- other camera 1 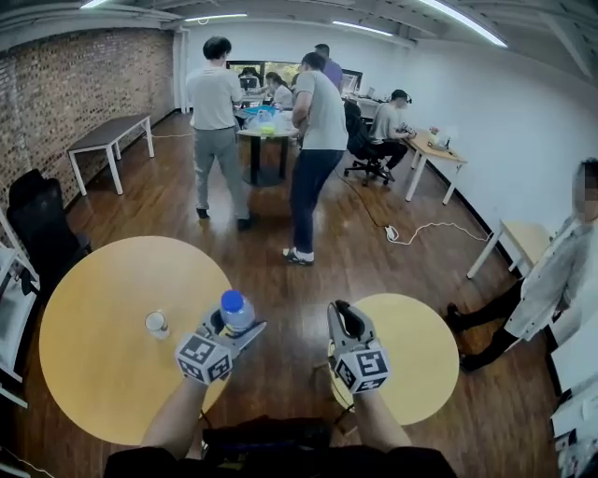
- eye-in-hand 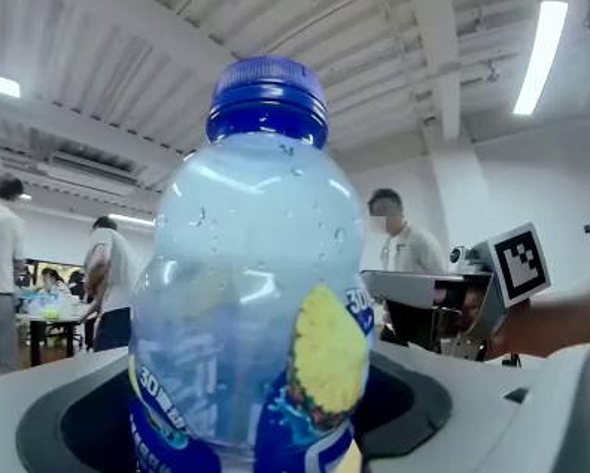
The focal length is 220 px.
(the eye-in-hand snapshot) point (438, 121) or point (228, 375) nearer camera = point (228, 375)
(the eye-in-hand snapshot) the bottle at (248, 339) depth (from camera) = 0.04 meters
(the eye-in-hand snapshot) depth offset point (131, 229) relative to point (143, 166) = 1.22 meters
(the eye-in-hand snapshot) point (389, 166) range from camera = 2.91 meters
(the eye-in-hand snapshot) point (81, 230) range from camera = 3.32 meters
